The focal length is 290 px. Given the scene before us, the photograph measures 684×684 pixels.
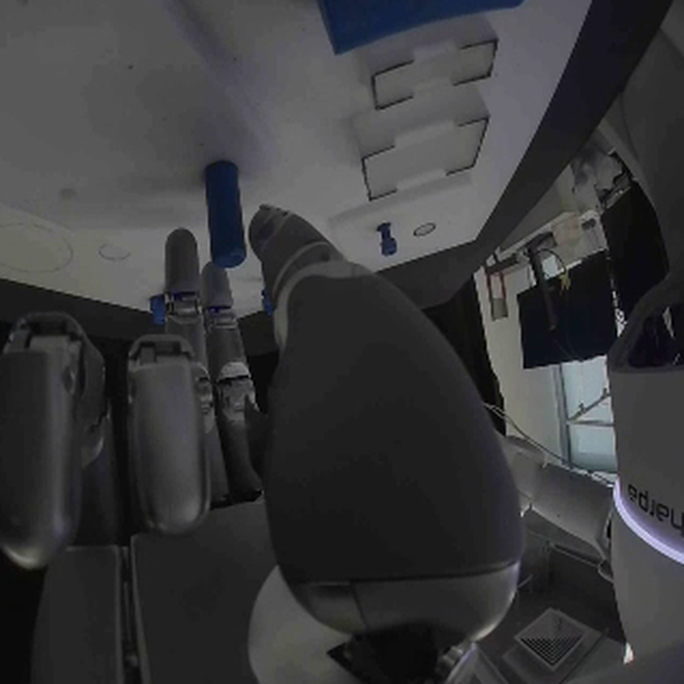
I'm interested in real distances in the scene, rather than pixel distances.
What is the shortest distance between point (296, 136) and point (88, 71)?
9.8 cm

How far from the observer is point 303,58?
9.2cm

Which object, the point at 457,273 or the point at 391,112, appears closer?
the point at 391,112

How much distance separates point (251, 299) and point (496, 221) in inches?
11.85

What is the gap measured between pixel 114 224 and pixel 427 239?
0.918 feet

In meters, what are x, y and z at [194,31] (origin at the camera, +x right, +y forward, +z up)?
(-0.043, 0.063, 0.082)

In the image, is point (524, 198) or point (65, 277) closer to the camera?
point (65, 277)

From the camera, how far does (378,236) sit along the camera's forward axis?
251 mm

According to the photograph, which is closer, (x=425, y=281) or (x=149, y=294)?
(x=149, y=294)

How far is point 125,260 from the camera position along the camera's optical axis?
0.169 metres

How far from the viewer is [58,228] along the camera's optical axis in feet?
0.357

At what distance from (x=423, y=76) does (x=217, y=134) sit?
0.291 feet

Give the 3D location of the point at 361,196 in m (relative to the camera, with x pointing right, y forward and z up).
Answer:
(0.016, 0.195, 0.082)

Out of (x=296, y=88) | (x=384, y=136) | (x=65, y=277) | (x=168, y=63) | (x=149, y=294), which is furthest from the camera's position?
(x=149, y=294)

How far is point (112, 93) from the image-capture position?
60 mm

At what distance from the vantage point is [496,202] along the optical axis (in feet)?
0.847

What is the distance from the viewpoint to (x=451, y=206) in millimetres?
237

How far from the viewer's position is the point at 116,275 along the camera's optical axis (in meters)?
0.182

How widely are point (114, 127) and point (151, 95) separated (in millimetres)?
19

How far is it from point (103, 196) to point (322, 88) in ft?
0.363

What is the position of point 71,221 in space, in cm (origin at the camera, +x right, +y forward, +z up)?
(-13.6, 9.8, 5.1)

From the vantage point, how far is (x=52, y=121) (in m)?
0.053

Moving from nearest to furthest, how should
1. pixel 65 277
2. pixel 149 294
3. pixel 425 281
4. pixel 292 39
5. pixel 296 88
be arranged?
pixel 292 39 → pixel 296 88 → pixel 65 277 → pixel 149 294 → pixel 425 281
